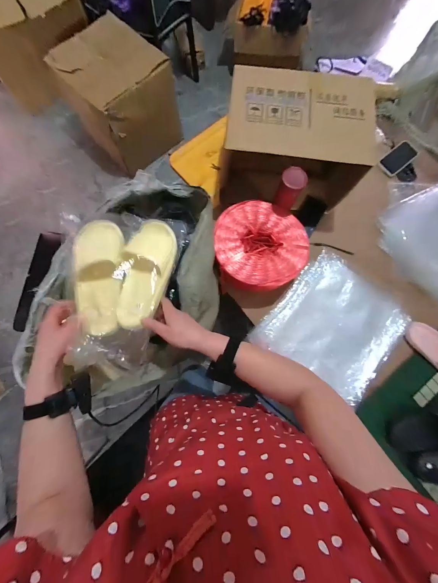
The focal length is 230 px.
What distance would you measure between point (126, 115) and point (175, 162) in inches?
27.38

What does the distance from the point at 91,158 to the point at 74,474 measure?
1.909m

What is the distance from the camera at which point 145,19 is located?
1458 mm

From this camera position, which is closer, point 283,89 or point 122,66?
point 283,89

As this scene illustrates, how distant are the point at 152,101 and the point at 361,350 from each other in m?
1.629

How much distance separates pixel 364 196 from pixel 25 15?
207.6 centimetres

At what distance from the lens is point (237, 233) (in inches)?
26.96

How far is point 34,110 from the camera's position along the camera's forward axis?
1669 millimetres

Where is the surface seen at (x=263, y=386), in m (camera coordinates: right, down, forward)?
(0.078, 0.166, 0.400)

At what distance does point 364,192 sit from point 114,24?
5.026ft

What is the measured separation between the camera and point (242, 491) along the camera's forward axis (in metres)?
0.227

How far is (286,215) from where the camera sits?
692 mm

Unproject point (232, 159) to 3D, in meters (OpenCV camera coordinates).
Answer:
(0.043, -0.428, 0.734)

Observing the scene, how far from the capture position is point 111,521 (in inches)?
8.06

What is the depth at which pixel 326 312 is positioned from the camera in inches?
29.21

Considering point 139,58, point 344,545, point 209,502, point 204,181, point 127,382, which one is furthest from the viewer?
point 139,58

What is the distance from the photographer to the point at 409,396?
29.52 inches

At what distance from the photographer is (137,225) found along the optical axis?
0.569 m

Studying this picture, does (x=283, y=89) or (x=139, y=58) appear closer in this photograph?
(x=283, y=89)

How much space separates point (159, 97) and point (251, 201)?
1115 mm

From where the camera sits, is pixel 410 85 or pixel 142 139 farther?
pixel 142 139

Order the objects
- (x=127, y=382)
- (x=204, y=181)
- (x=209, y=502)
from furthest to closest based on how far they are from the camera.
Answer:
1. (x=204, y=181)
2. (x=127, y=382)
3. (x=209, y=502)

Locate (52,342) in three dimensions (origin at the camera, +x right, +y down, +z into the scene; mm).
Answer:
(-303, 91, 413)
